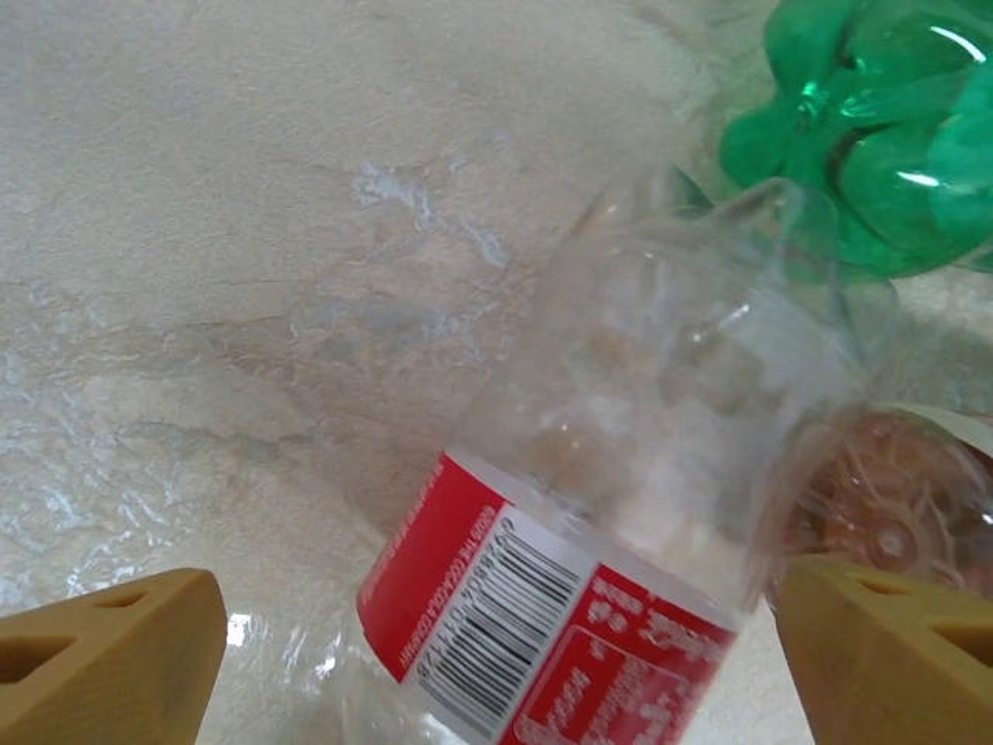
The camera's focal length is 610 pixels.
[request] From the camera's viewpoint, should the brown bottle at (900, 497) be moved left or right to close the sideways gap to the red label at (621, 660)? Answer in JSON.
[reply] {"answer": "left"}
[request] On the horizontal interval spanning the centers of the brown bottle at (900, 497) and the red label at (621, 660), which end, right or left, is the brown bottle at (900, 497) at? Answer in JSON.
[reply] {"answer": "right"}
